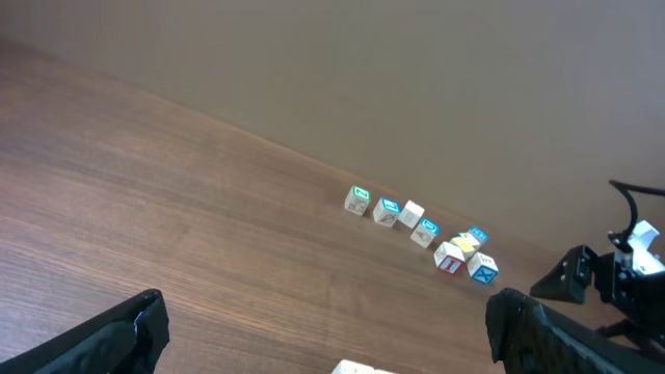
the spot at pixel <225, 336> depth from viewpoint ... 28 cm.
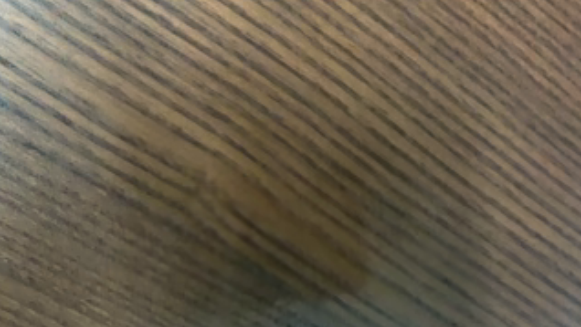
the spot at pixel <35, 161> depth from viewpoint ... 10 cm.
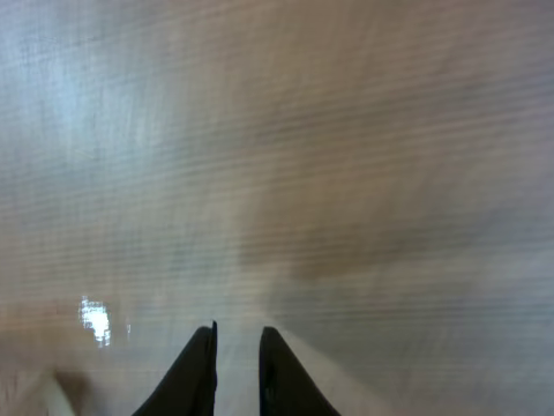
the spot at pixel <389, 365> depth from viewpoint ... 12 cm.
